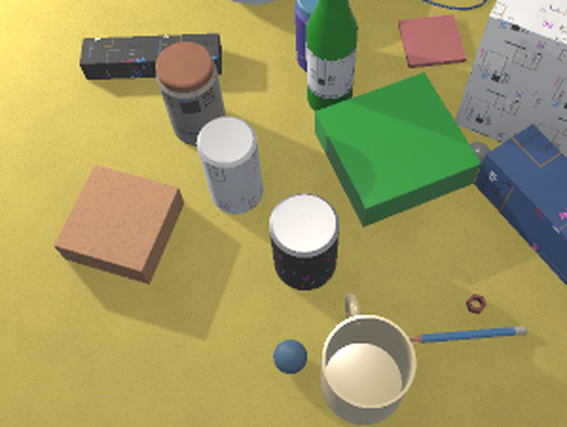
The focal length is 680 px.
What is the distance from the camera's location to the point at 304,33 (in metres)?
0.860

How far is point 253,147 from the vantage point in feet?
2.445

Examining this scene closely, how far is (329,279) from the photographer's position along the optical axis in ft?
2.609

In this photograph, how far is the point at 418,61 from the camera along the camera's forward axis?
0.926 metres

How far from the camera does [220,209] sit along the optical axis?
0.843 metres

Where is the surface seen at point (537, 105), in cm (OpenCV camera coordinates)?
(29.4, -12.5, 78.3)

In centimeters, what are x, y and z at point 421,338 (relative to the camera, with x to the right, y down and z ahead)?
(15.4, 13.9, 75.8)

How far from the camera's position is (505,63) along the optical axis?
0.753 meters

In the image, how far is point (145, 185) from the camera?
81.9cm

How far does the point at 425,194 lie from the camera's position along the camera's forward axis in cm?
81.8

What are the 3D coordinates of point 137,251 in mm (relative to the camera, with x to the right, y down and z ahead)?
(-165, 43, 782)

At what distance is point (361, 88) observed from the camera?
92.0 cm
